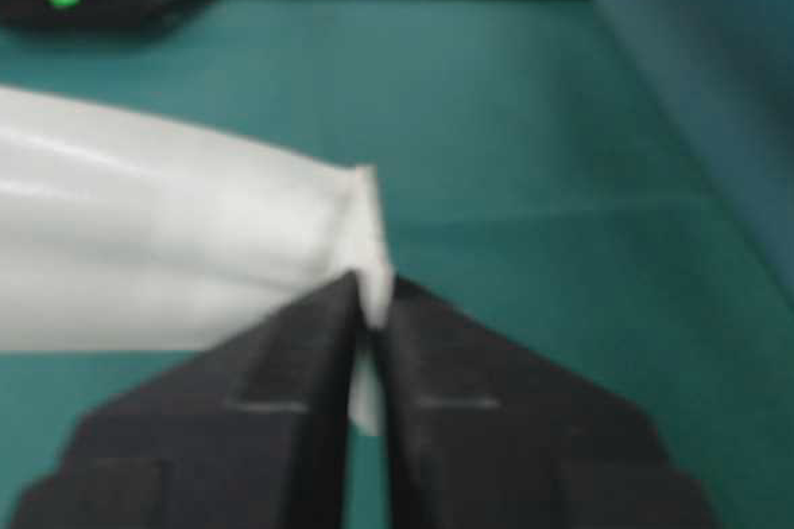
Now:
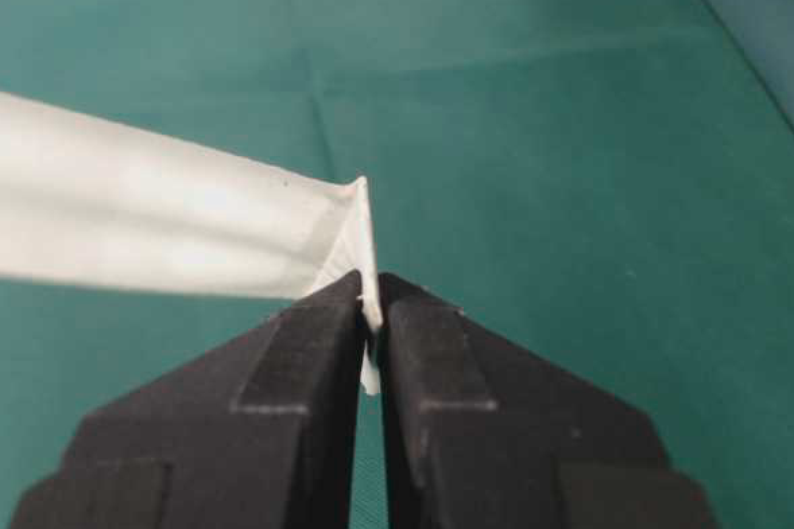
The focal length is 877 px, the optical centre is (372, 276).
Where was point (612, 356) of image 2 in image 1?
hidden
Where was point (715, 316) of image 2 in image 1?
[695, 442]
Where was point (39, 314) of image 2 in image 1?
hidden
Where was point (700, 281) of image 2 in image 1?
[682, 411]
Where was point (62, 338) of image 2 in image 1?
hidden
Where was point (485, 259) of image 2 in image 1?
hidden
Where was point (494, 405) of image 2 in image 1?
on the gripper
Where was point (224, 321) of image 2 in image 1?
hidden
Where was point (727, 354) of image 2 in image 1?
[707, 476]
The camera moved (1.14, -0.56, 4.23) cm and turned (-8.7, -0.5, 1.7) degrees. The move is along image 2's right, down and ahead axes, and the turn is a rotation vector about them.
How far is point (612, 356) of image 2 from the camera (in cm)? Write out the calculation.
In image 1: hidden, so can't triangulate
Depth by eye: about 30.8 cm
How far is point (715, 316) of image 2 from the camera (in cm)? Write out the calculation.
In image 1: (695, 442)
Lens distortion: small
Without the rotation = (695, 442) rotated by (8.7, 0.5, -1.7) degrees = (701, 298)
Shift in y = 298 - 316 = -18 px
Pixels from centre = 298 - 276 = 22 px
Depth = (focal length * move down - pixels from centre * move ahead) / shift = (877 * (-0.56) - 22 * 4.23) / (-18) = (-491.12 - 93.06) / (-18) = -584.18 / (-18) = 32.5 cm
